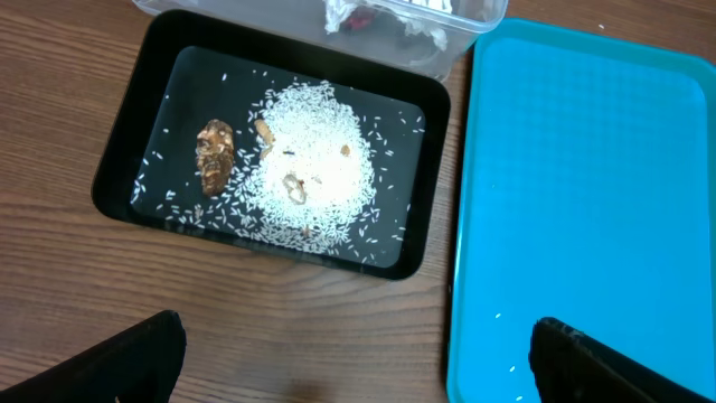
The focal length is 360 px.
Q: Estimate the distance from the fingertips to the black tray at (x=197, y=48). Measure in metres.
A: 0.342 metres.
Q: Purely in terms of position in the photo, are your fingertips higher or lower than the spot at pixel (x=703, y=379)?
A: Higher.
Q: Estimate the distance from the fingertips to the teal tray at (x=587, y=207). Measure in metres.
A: 0.370 metres.
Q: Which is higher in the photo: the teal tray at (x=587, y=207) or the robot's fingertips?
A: The teal tray at (x=587, y=207).
